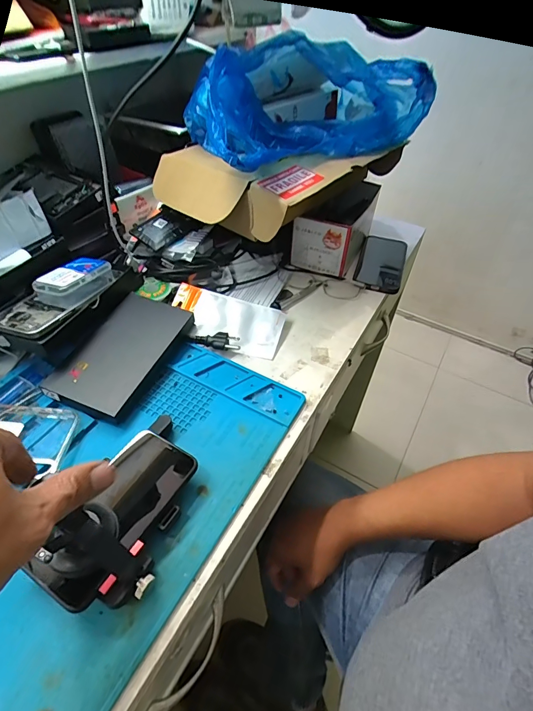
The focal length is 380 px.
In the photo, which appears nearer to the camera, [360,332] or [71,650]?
[71,650]

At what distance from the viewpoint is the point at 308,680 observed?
2.197 feet

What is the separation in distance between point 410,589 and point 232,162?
0.538m

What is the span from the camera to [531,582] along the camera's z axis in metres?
0.223

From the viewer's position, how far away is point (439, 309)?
1654 millimetres

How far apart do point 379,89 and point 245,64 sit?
219 millimetres

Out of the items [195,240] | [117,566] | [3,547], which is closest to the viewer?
[3,547]

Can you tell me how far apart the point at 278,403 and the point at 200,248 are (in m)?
0.312

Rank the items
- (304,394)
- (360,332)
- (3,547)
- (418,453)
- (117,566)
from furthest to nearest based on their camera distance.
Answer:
1. (418,453)
2. (360,332)
3. (304,394)
4. (117,566)
5. (3,547)

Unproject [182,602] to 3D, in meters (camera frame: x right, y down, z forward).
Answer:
(-0.069, 0.203, 0.314)

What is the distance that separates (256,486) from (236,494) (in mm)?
21

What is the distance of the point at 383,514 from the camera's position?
46.0 centimetres

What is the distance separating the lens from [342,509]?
1.616 feet

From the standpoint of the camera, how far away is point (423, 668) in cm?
25.0

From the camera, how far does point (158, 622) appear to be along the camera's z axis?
11.94 inches

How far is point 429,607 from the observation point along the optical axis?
1.013 ft

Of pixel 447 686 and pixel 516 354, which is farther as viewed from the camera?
pixel 516 354

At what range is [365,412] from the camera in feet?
4.915

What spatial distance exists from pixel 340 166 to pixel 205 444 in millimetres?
404

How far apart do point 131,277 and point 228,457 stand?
0.303 m

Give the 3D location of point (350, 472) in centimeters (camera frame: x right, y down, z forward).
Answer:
(26.6, 37.1, 121.0)

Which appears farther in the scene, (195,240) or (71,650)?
(195,240)

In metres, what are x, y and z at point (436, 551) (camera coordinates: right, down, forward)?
(0.220, 0.254, 0.494)
